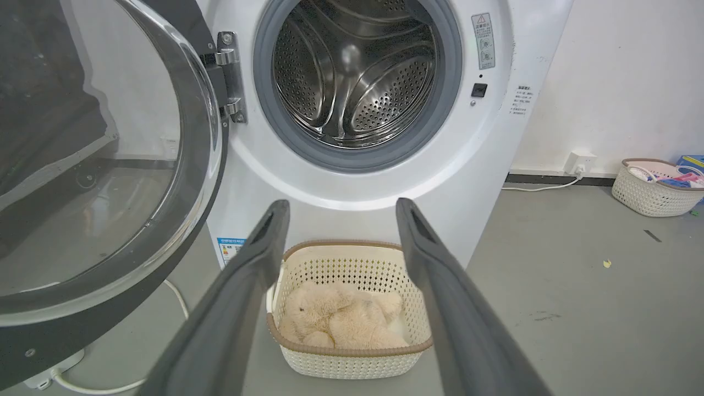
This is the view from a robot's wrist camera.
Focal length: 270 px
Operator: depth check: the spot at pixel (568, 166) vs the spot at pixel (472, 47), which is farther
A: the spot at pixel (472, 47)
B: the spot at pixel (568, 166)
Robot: B
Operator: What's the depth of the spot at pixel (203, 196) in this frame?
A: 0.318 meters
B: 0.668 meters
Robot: A
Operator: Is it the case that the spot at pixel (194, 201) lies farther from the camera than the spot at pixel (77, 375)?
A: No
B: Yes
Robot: A
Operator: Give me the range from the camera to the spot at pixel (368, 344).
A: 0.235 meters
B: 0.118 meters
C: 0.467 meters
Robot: C
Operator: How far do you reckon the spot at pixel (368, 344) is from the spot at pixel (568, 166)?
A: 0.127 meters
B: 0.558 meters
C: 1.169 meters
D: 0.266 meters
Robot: C
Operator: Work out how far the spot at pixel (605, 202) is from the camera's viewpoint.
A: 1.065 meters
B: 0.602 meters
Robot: A
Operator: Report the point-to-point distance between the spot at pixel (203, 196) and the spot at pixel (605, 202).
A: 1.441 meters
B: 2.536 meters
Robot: A
